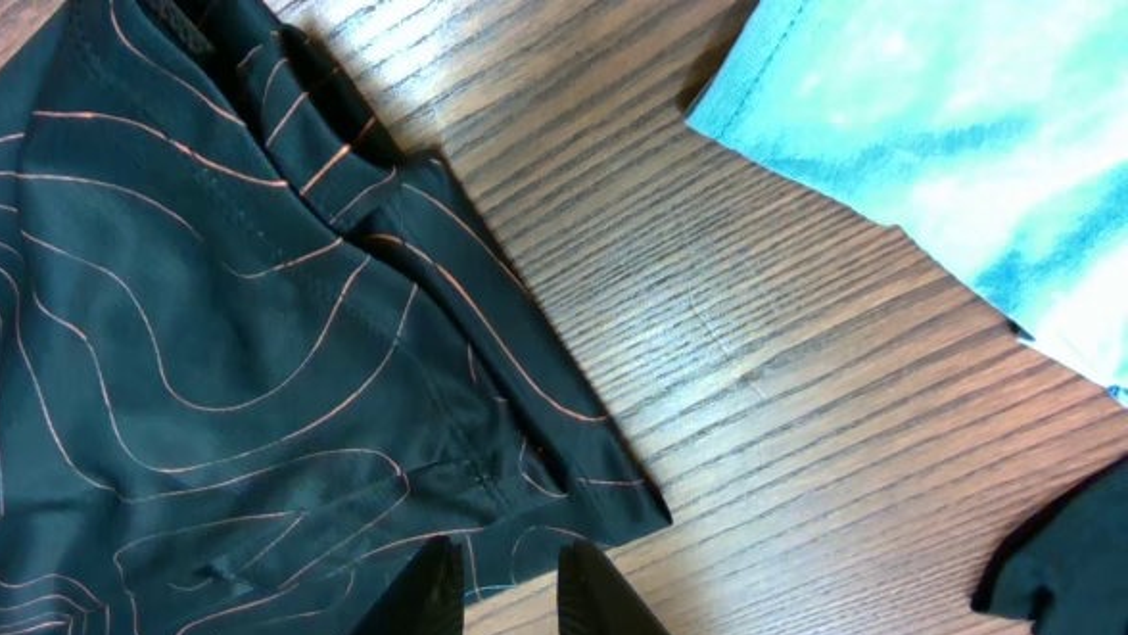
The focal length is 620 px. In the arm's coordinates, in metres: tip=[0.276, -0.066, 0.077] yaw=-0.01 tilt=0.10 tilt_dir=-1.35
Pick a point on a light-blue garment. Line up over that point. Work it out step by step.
Light-blue garment: at (933, 108)
Spot straight below the gripper: (502, 314)
Gap right in the image ≈ 0.096 m
Gap up in the image ≈ 0.054 m
Image right, in the arm's axes = (cos(yaw), sin(yaw)) = (cos(-0.01), sin(-0.01)) = (1.000, -0.010)
Image up, in the arm's axes = (-sin(yaw), cos(yaw)) = (0.010, 1.000)
Move = gap right × image right + gap up × image up = 0.096 × (1.000, -0.010) + 0.054 × (0.010, 1.000) = (0.097, 0.053) m
New position = tip + move = (0.276, -0.066) + (0.097, 0.053) = (0.373, -0.013) m
Length of the move = √(0.097² + 0.053²) = 0.111 m
Lined up before moving (within 0.02 m)? 0.111 ≥ 0.02, so no
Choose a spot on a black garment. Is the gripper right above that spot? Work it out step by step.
Black garment: at (242, 386)
Spot straight below the gripper: (502, 314)
Gap right in the image ≈ -0.075 m
Gap up in the image ≈ -0.023 m
Image right, in the arm's axes = (cos(yaw), sin(yaw)) = (cos(-0.01), sin(-0.01)) = (1.000, -0.010)
Image up, in the arm's axes = (-sin(yaw), cos(yaw)) = (0.010, 1.000)
Move = gap right × image right + gap up × image up = -0.075 × (1.000, -0.010) + (-0.023) × (0.010, 1.000) = (-0.075, -0.022) m
New position = tip + move = (0.276, -0.066) + (-0.075, -0.022) = (0.201, -0.088) m
Length of the move = √((-0.075)² + (-0.022)²) = 0.078 m
Lined up (within 0.02 m)? 0.078 ≥ 0.02, so no
